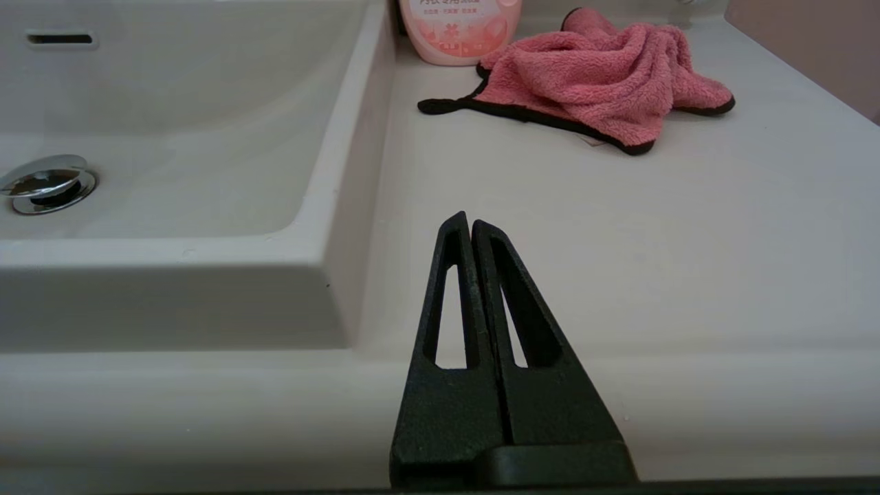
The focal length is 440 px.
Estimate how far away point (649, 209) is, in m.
0.26
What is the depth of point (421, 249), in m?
0.24
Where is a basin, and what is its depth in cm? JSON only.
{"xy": [171, 137], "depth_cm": 42.7}
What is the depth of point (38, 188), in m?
0.36
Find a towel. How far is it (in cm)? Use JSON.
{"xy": [591, 83], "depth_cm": 30.2}
